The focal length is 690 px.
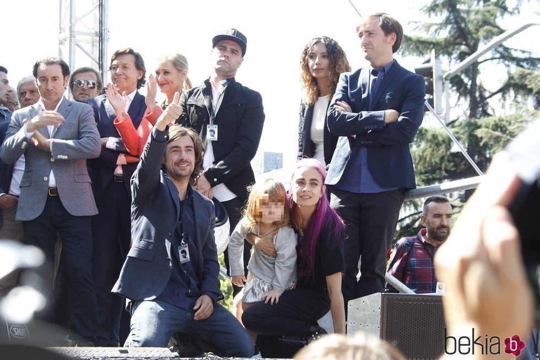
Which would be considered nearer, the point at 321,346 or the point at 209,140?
the point at 321,346

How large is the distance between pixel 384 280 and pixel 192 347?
1.22 m

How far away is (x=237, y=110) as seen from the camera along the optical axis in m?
4.97

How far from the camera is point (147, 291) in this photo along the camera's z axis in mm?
3711

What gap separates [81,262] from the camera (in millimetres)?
4398

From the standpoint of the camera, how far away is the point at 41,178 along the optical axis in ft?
14.9

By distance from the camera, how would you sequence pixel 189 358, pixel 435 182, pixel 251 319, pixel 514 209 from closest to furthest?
pixel 514 209 < pixel 189 358 < pixel 251 319 < pixel 435 182

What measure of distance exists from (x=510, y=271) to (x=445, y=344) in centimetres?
265

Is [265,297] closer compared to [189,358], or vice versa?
[189,358]

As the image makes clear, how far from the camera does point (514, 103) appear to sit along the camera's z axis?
69.8 ft

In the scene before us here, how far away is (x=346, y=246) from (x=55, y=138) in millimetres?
2101

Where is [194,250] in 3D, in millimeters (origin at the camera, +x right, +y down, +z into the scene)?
(-439, 411, 4012)

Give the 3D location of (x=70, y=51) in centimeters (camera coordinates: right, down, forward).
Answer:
(-234, -151, 806)

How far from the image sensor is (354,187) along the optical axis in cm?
420

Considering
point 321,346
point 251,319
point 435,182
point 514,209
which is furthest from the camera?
point 435,182

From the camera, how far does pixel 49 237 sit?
14.7 feet

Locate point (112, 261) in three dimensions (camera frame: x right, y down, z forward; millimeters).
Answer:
(-1047, 543, 4578)

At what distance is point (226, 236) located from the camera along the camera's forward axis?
15.3 feet

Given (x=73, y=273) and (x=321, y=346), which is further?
(x=73, y=273)

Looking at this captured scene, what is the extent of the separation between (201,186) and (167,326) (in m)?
1.28

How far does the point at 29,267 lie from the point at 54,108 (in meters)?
4.09

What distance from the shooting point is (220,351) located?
12.4 feet

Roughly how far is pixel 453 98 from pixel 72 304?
66.2ft
